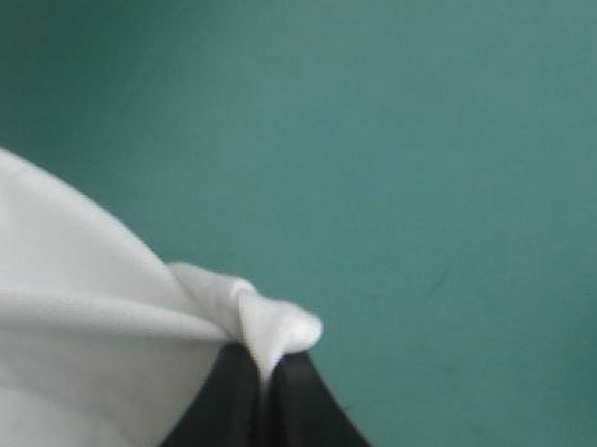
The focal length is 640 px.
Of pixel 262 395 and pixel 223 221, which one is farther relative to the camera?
pixel 223 221

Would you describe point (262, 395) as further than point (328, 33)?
No

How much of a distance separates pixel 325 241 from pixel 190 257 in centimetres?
6.9

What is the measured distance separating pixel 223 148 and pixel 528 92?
16.7 cm

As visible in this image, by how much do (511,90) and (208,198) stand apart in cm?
17.1

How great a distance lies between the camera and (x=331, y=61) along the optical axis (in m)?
0.326

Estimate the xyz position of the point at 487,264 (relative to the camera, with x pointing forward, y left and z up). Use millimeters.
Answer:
(345, -98, -21)

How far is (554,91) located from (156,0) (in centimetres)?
21.4

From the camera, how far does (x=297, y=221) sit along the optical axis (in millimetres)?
320

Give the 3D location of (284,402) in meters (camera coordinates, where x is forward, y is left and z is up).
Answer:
(0.096, 0.002, -0.027)

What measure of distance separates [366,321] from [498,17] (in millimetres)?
175

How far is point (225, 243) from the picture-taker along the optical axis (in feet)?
1.018

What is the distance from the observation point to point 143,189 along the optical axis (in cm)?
30.1

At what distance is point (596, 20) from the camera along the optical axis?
0.364 meters

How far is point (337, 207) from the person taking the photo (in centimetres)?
32.6

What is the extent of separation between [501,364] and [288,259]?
127 millimetres

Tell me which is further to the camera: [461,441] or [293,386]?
[461,441]

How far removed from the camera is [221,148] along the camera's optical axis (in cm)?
31.1

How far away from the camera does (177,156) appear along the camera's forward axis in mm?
306

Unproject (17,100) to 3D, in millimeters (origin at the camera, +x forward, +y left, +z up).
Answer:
(288, 129, 56)

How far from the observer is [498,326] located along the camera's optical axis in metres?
0.346
